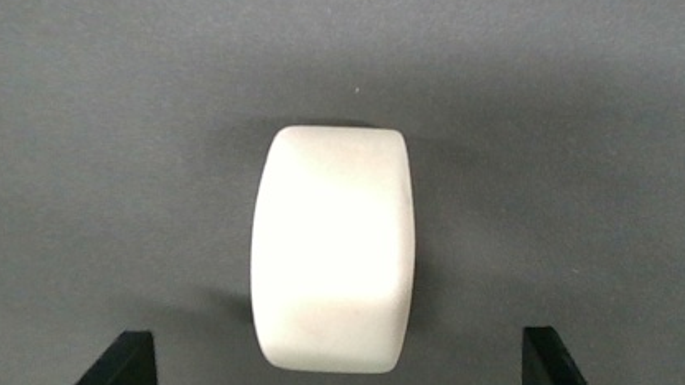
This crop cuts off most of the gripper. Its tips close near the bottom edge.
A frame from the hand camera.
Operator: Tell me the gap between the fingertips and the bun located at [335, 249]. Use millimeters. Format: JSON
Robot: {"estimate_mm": 49}
